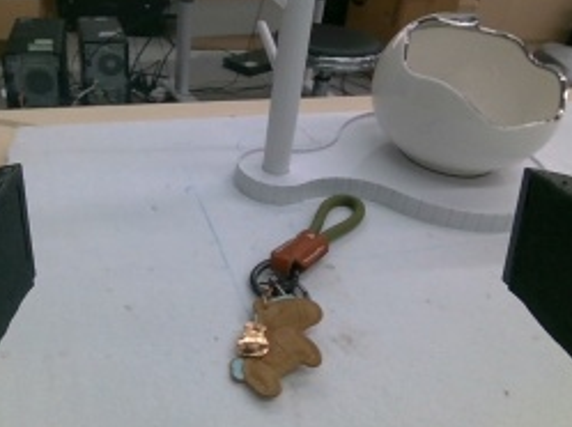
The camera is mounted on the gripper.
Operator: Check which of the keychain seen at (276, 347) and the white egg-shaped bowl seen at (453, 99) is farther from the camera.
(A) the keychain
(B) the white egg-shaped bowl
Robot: (B) the white egg-shaped bowl
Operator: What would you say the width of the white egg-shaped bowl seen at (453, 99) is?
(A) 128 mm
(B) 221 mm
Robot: (A) 128 mm
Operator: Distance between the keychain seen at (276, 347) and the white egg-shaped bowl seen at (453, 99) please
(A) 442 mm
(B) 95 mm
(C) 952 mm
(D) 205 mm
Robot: (D) 205 mm
